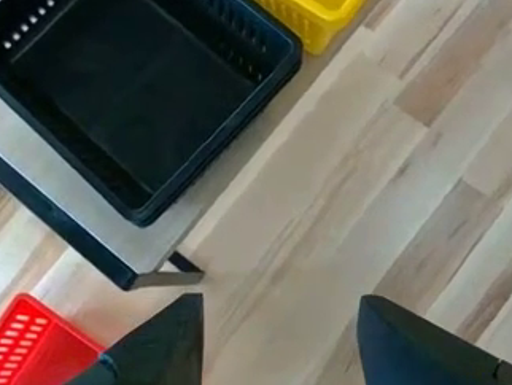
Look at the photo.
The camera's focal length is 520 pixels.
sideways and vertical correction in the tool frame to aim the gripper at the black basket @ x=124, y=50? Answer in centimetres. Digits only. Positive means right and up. -7.8, 5.2
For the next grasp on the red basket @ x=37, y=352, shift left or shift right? left
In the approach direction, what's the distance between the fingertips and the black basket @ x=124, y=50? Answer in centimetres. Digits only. 21.1
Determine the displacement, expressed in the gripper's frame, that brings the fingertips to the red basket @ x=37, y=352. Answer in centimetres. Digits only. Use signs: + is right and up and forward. -18.2, -18.5, 26.9
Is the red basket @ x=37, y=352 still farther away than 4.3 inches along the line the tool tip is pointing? Yes.
